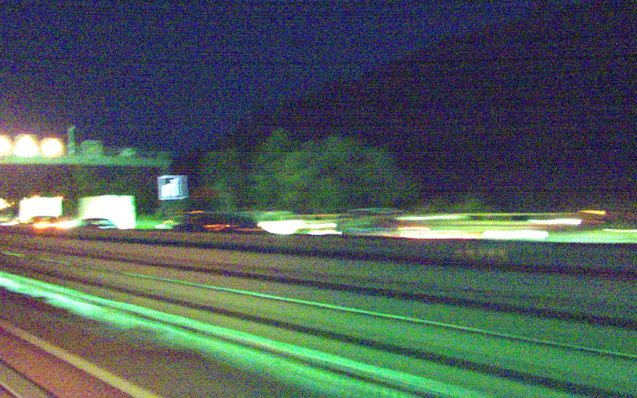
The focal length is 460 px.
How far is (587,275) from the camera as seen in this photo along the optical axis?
1993 millimetres

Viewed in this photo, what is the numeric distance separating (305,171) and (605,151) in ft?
181

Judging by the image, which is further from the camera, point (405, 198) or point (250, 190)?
point (250, 190)

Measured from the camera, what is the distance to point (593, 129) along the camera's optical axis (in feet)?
236

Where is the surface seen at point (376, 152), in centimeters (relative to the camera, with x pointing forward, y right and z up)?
(3753, 469, 367)

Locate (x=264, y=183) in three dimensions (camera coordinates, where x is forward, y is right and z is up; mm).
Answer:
(40179, -4729, 1310)

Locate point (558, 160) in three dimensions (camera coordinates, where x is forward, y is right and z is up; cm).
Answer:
(7116, 3655, 571)

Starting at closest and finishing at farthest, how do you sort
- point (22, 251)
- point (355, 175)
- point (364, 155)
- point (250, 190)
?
1. point (22, 251)
2. point (355, 175)
3. point (364, 155)
4. point (250, 190)

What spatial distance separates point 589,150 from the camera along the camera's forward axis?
72.6 meters

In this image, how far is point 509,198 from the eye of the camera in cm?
6535

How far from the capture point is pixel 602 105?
7292cm

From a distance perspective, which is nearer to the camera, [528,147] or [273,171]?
[273,171]

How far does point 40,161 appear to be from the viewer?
40.6m

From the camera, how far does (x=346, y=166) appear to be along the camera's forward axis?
38019 millimetres

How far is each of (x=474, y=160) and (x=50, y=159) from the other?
64.2m

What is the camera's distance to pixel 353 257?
2.74 m

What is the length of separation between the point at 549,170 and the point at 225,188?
50.2 metres

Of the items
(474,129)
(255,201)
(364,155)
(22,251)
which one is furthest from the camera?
(474,129)

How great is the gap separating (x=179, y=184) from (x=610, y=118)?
64.9m

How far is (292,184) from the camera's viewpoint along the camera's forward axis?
39042 mm

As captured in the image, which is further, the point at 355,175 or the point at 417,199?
the point at 417,199

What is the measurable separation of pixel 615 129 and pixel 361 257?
89.2 m

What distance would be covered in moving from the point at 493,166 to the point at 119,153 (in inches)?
2317
